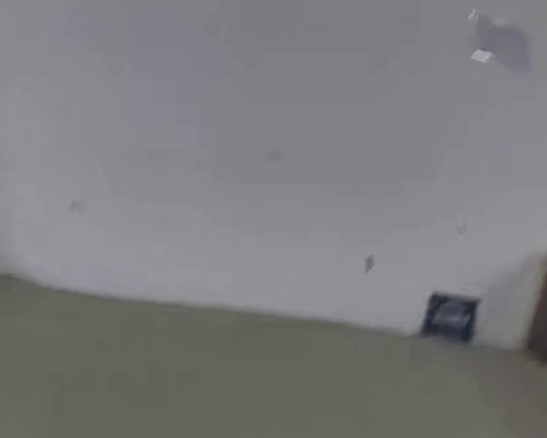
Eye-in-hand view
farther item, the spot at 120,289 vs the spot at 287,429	The spot at 120,289.
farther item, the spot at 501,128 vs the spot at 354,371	The spot at 501,128.
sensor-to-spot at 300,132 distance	1.19 m.
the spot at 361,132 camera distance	1.18 m.
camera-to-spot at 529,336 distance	1.08 m.
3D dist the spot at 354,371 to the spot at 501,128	0.90 m.
